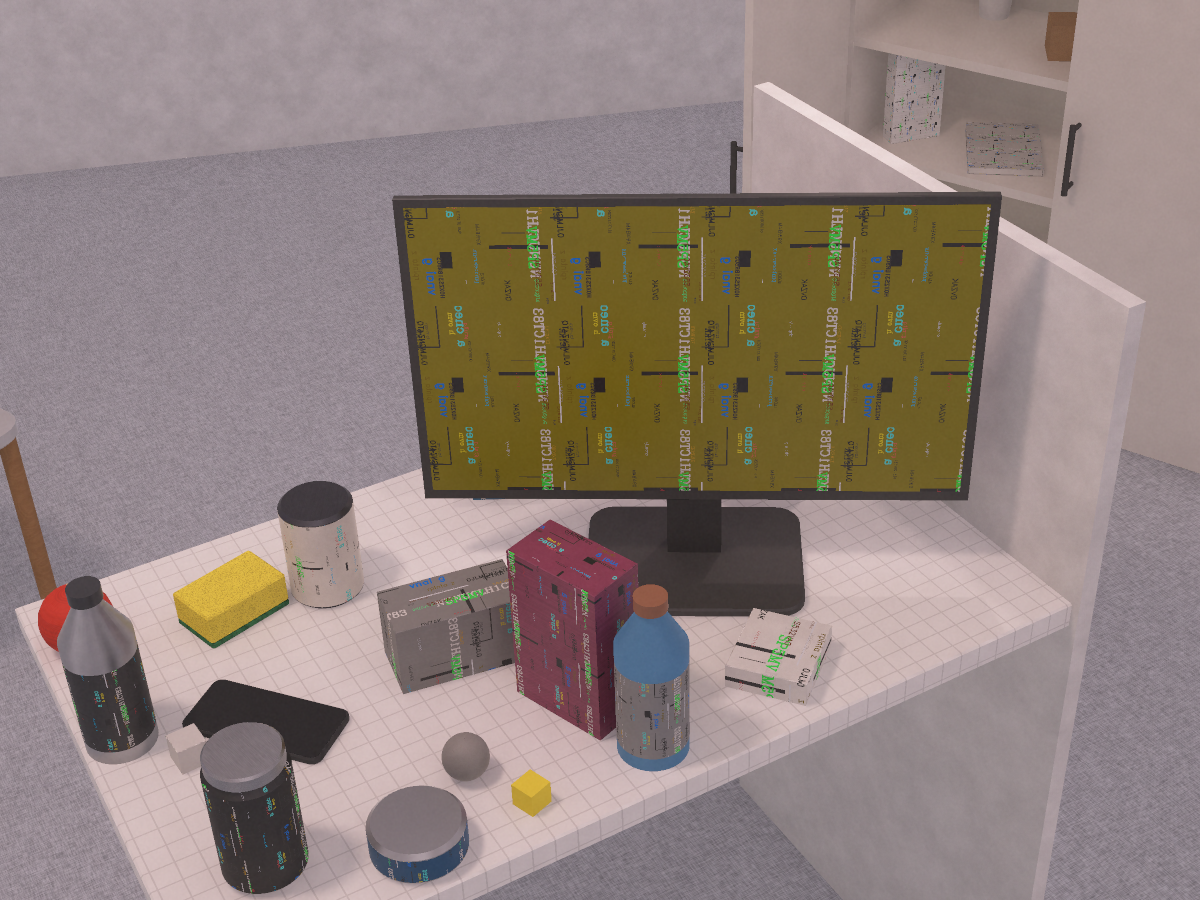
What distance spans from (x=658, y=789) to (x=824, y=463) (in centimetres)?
37.2

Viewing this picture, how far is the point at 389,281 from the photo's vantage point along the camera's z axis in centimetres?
380.9

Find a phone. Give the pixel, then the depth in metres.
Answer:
(275, 709), 1.611 metres

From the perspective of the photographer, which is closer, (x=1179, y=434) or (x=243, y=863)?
(x=243, y=863)

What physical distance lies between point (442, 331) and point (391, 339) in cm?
200.2

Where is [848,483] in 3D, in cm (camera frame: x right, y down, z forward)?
(24.4, 3.3, 170.8)

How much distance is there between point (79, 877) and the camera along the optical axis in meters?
2.441

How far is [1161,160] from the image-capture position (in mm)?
2880

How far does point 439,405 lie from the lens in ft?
5.508

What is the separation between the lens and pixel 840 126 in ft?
6.001

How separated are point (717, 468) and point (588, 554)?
0.761 feet

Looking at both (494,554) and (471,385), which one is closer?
(471,385)

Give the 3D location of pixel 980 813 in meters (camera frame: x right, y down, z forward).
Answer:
(0.434, 0.415, 1.984)

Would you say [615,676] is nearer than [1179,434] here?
Yes

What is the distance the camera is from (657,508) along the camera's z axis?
6.046 ft

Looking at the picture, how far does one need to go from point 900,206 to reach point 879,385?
0.188 meters

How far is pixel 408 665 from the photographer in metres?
1.617

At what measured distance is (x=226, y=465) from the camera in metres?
3.254
